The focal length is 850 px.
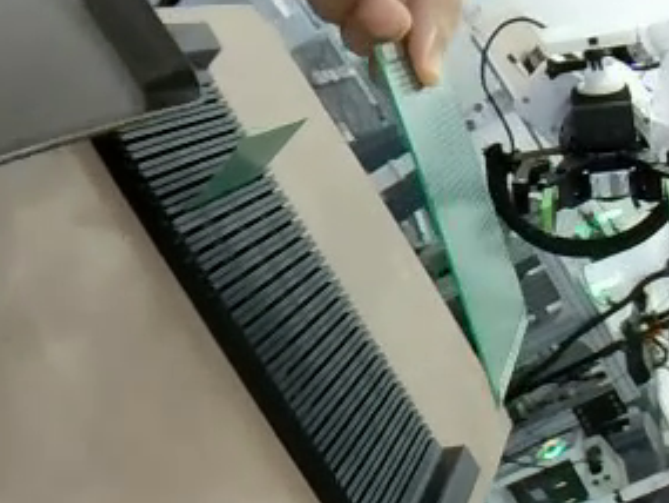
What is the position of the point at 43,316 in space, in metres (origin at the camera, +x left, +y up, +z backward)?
(0.171, -0.036, -0.481)

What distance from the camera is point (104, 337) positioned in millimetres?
515

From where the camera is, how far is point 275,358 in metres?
0.626

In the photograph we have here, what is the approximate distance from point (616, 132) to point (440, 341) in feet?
1.164

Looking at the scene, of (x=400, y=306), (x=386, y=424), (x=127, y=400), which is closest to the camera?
(x=127, y=400)

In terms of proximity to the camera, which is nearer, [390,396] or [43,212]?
[43,212]

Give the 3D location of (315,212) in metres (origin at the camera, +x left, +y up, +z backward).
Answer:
(0.018, 0.039, -0.840)

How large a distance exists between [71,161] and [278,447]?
25.3 cm

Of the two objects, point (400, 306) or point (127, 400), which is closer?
point (127, 400)

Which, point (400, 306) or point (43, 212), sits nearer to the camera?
point (43, 212)

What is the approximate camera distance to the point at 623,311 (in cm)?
258.5

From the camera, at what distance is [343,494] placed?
610 mm

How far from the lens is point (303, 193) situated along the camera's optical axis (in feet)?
2.744

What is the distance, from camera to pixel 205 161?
26.58 inches

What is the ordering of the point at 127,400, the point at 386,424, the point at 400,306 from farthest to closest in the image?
the point at 400,306
the point at 386,424
the point at 127,400

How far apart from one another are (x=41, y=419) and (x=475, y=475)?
0.448 metres

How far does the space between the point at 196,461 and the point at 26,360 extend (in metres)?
0.134

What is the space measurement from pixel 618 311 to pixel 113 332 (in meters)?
2.297

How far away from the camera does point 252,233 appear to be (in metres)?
0.684

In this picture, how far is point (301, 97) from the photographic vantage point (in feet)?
3.148

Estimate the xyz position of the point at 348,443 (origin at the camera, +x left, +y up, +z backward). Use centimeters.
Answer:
(-1.1, -14.7, -64.6)

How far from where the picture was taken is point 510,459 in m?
2.788
